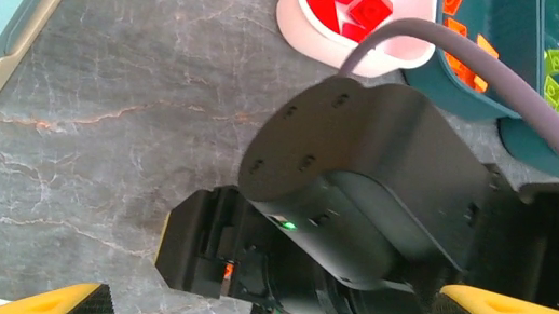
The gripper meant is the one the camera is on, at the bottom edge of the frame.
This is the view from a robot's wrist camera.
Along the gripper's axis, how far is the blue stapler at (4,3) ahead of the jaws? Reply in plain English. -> About 20.8 cm along the axis.
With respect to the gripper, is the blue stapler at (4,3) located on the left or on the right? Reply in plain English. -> left
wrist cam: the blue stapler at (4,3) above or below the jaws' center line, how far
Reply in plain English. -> It's 3.8 cm up.
